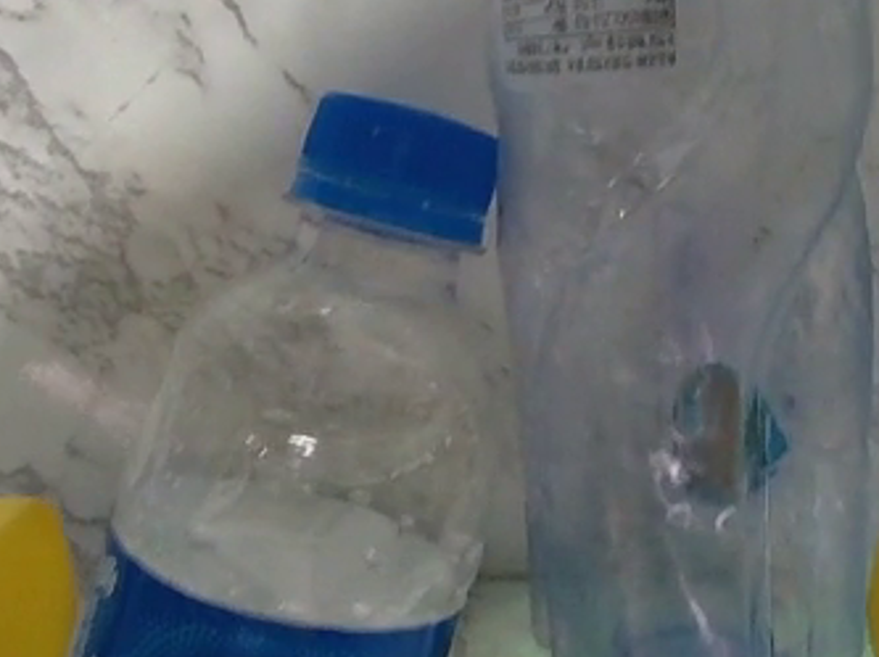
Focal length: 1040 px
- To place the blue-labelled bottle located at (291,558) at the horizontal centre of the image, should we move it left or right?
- Right
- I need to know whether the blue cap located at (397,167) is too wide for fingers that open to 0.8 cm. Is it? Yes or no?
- Yes
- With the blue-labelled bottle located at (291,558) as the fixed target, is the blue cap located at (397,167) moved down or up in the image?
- Down
